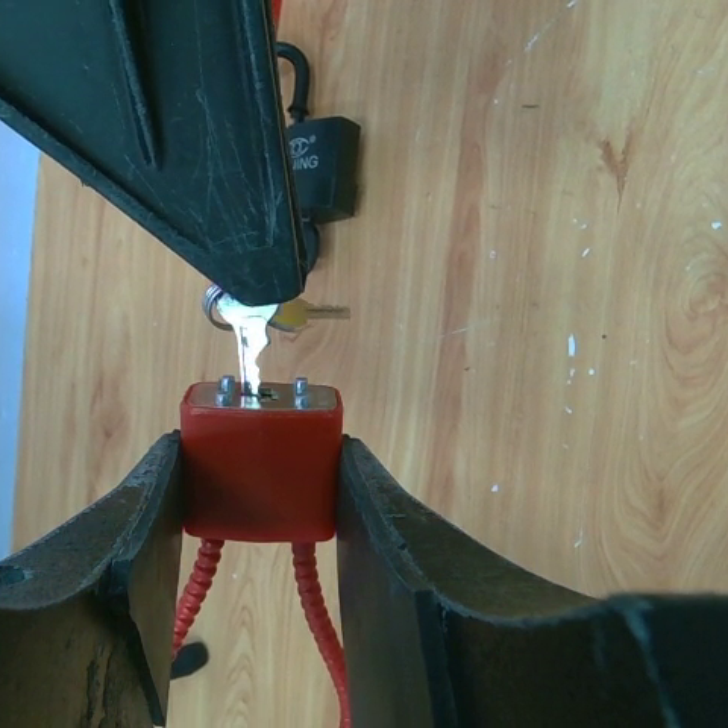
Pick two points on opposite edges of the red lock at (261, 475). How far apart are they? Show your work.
Actual size ~ 3.3 cm
Opposite edges: (261, 385), (261, 542)
Apparent size = 542 - 385 = 157 px
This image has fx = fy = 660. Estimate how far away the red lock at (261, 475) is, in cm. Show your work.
Distance = focal length * actual size / apparent size = 660 * 3.3 / 157 = 13.9 cm
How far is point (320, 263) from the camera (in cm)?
36.4
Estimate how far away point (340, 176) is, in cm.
32.9
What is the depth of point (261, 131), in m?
0.118
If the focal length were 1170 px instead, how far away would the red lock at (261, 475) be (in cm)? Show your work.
Distance = focal length * actual size / apparent size = 1170 * 3.3 / 157 = 24.6 cm
